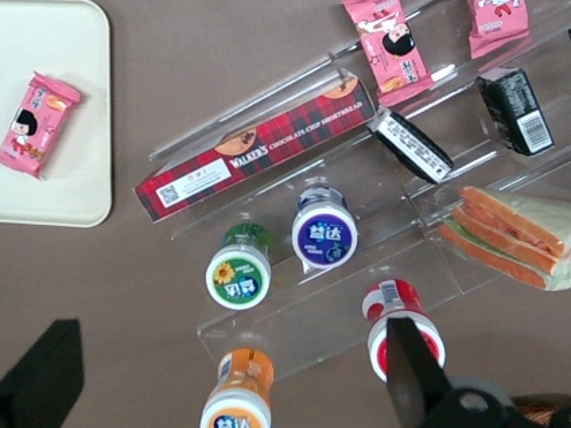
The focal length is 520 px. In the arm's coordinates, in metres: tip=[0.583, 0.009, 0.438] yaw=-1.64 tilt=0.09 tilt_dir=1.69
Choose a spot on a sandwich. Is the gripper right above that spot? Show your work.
Sandwich: pixel (548, 244)
Where the gripper would land: (294, 149)
Gap right in the image ≈ 0.174 m
Gap up in the image ≈ -0.044 m
Image right, in the arm's axes = (cos(yaw), sin(yaw)) = (cos(-1.64), sin(-1.64)) = (-0.069, -0.998)
Image up, in the arm's axes = (-sin(yaw), cos(yaw)) = (0.998, -0.069)
Move = gap right * image right + gap up * image up = 0.174 * (-0.069, -0.998) + (-0.044) * (0.998, -0.069) = (-0.056, -0.171) m
New position = tip + move = (0.583, 0.009) + (-0.056, -0.171) = (0.527, -0.162) m
Length of the move = sqrt((-0.056)^2 + (-0.171)^2) = 0.180 m
Lined up (within 0.02 m)? 0.180 >= 0.02, so no
